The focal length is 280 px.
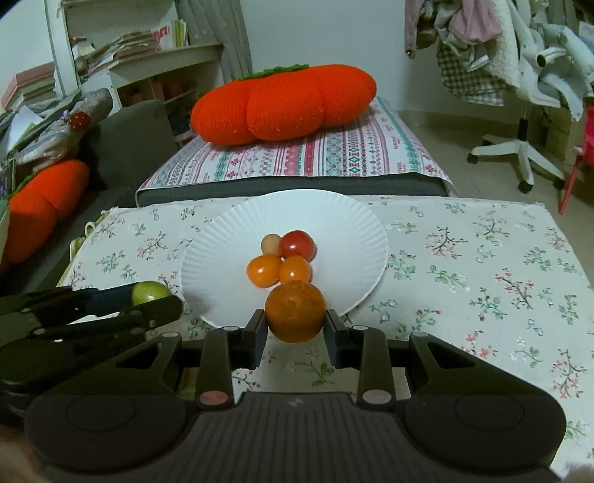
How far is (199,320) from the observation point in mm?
265

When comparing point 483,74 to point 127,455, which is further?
point 483,74

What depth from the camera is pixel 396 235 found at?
0.33 meters

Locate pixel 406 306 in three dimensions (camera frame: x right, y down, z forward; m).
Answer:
(0.107, 0.052, 0.248)

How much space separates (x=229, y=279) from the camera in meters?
0.29

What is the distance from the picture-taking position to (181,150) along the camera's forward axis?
539 mm

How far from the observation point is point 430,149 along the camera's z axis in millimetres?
1277

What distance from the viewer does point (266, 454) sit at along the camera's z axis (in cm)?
4.0

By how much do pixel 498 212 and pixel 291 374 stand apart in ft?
1.20

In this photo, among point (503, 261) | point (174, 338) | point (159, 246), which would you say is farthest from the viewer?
point (159, 246)

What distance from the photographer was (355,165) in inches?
15.50

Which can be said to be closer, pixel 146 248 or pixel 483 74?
pixel 146 248

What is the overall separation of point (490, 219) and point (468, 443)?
38.6cm

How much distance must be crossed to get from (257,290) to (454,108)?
186.1 cm

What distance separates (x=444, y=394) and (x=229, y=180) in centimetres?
42.3

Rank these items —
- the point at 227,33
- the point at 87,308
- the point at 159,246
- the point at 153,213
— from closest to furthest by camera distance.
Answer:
the point at 87,308 → the point at 159,246 → the point at 153,213 → the point at 227,33

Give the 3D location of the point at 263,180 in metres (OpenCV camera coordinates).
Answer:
(-0.049, -0.111, 0.419)

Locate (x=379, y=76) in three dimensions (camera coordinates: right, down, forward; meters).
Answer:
(0.541, -1.127, 1.455)

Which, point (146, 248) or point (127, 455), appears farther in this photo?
point (146, 248)

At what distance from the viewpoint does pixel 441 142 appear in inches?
52.38

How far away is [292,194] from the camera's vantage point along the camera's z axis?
0.35 m

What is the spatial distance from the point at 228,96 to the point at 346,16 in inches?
59.22

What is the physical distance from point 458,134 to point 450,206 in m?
1.49
